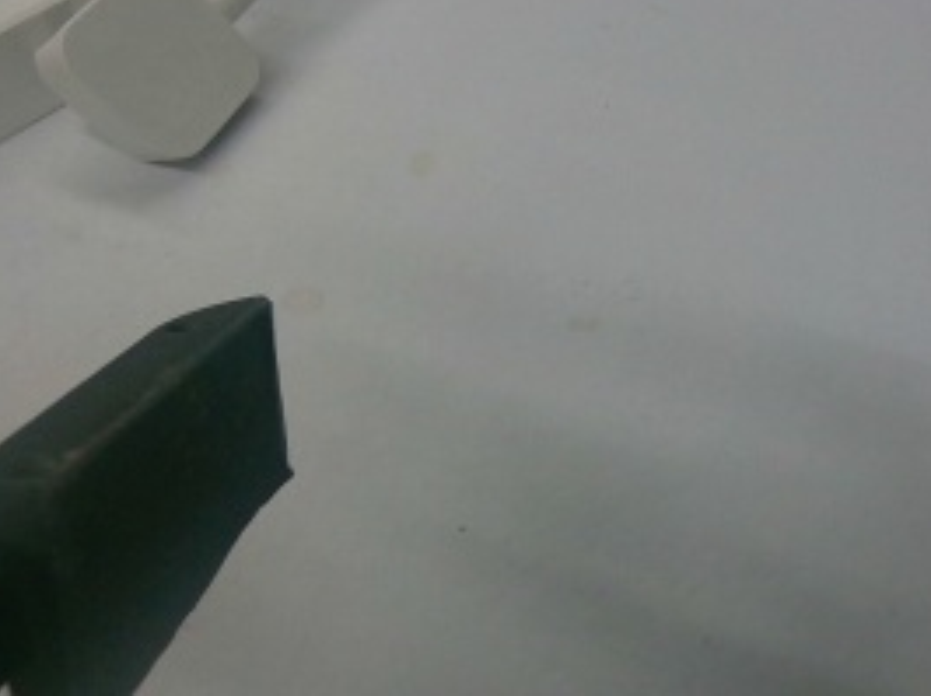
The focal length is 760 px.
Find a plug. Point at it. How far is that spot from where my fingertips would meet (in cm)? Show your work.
Where the fingertips would meet: pixel (628, 334), depth: about 11.2 cm
Plug: pixel (152, 64), depth: about 16.7 cm
Ahead = object depth - fingertip depth = 16.7 - 11.2 = 5.5 cm
Right of the fingertips: about -10.1 cm
Down from the fingertips: about -5.5 cm
Total distance = sqrt(ahead^2 + right^2 + down^2) = sqrt(5.5^2 + (-10.1)^2 + (-5.5)^2) = 12.7 cm
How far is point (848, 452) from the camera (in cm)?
12.8
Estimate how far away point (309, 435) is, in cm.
13.7
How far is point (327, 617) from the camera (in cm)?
11.8
